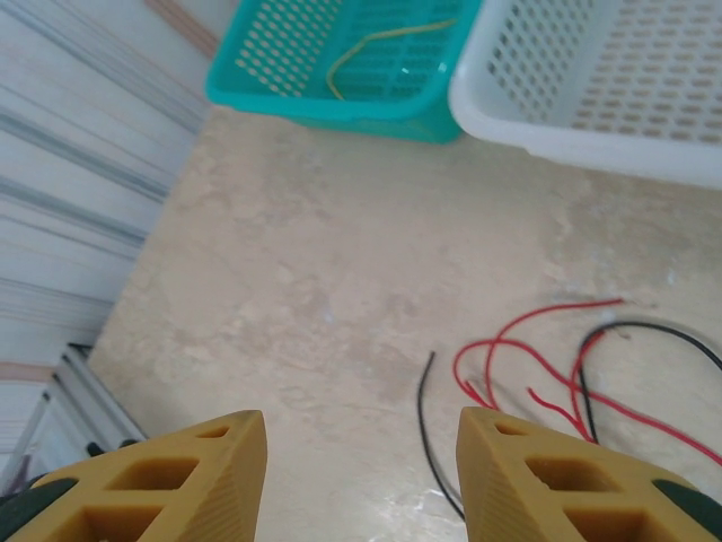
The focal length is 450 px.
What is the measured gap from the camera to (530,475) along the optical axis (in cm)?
6.6

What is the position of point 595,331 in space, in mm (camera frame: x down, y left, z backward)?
(41, -154, -288)

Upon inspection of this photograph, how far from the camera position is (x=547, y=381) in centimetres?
29.6

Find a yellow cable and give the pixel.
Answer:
(408, 31)

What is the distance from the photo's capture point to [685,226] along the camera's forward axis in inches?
10.98

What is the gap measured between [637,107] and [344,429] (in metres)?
0.325

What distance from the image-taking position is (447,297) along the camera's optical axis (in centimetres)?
35.0

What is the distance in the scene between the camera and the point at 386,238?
1.298 feet

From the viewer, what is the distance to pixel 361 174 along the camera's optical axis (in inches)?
16.98

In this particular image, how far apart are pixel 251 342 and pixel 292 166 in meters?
0.194

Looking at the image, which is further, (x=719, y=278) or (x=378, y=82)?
(x=378, y=82)

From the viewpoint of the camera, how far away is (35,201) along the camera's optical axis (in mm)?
548

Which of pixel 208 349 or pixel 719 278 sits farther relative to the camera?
pixel 208 349

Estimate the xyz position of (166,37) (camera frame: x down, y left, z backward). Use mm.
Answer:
(-313, 261, -599)

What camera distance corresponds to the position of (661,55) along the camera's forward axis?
30.8 cm

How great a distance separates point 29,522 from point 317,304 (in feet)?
1.181

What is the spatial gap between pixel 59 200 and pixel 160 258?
0.491 feet

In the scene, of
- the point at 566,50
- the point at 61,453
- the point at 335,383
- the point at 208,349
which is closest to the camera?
the point at 566,50
